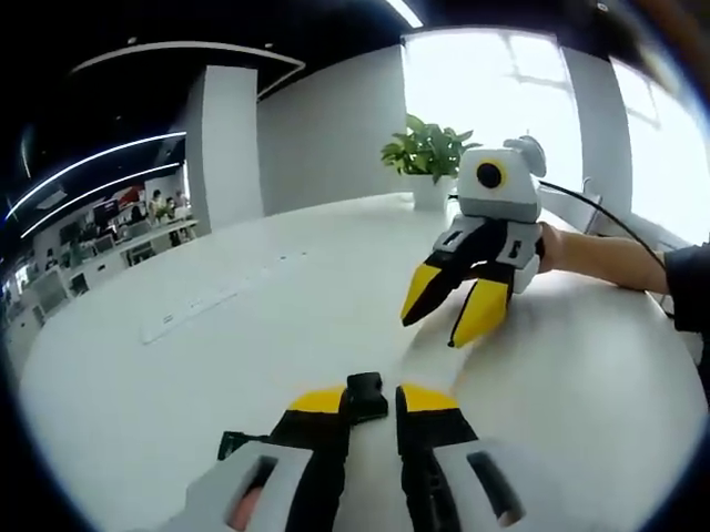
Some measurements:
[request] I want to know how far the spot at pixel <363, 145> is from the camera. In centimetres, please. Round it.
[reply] The camera is 224 centimetres from the spot at pixel <363, 145>.
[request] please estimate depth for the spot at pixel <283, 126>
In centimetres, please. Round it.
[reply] It's 264 centimetres away.
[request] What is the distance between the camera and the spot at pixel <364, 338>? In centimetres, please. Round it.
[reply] It's about 19 centimetres away.
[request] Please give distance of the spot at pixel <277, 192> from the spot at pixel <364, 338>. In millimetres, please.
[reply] Around 3486 millimetres, point to point.
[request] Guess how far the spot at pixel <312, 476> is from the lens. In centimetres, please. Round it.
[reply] It's about 5 centimetres away.
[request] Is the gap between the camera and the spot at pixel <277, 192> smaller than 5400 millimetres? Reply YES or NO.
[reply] YES
